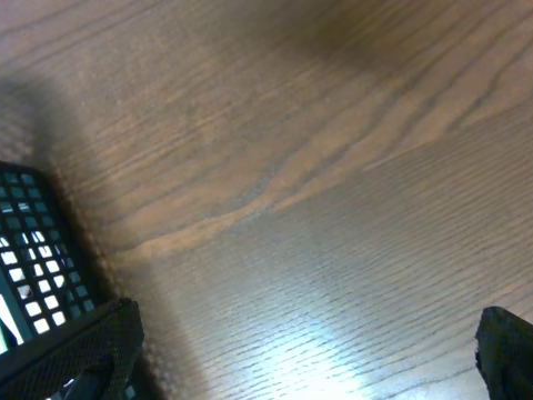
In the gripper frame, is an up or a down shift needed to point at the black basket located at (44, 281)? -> down
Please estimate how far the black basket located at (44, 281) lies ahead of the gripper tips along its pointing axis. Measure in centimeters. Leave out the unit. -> 12.6
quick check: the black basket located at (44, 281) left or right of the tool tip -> left
